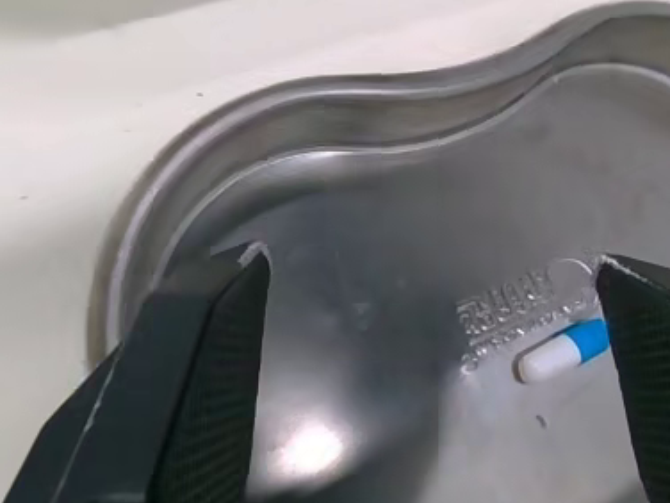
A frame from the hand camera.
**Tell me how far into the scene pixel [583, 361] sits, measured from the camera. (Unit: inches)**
It's roughly 6.0 in from the lens.

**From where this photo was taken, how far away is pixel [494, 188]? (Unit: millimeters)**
Somewhere near 158 mm.

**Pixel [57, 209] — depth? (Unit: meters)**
That's 0.138 m.

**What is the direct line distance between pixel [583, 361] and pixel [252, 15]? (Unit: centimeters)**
Just about 10.8 cm.

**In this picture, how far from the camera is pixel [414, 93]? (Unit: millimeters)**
142 mm, roughly.

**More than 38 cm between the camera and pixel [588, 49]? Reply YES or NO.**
NO

